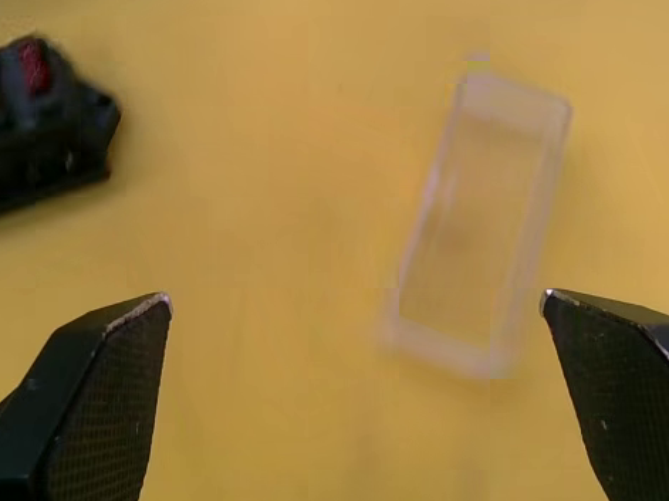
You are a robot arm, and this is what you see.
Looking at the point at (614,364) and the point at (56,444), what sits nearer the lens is the point at (56,444).
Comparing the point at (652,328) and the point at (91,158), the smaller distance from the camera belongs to the point at (652,328).
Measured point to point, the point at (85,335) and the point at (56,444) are 0.7 inches apart.
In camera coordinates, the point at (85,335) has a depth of 2.8 inches.
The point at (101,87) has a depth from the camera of 8.8 inches.
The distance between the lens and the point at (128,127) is 8.6 inches.
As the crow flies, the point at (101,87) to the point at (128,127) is 0.9 inches.
